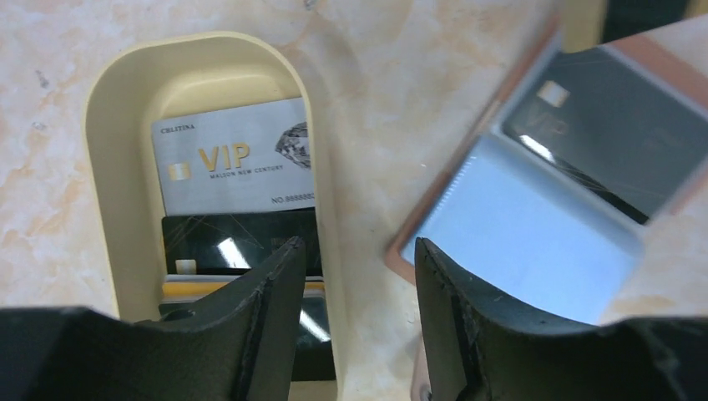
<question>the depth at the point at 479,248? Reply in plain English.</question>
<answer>175 millimetres from the camera.</answer>
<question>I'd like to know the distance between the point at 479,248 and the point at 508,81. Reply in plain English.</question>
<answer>Best guess: 84 millimetres.</answer>
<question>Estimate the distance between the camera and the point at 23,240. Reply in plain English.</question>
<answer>I'd say 210 millimetres.</answer>
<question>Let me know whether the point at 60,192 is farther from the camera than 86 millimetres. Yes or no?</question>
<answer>yes</answer>
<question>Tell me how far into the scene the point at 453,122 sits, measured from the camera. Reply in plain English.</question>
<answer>Somewhere near 183 millimetres.</answer>
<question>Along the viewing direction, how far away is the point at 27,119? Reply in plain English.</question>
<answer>It's 201 millimetres away.</answer>
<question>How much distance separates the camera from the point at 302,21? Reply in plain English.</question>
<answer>Around 183 millimetres.</answer>
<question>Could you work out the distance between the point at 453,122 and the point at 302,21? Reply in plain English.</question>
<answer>The distance is about 93 millimetres.</answer>
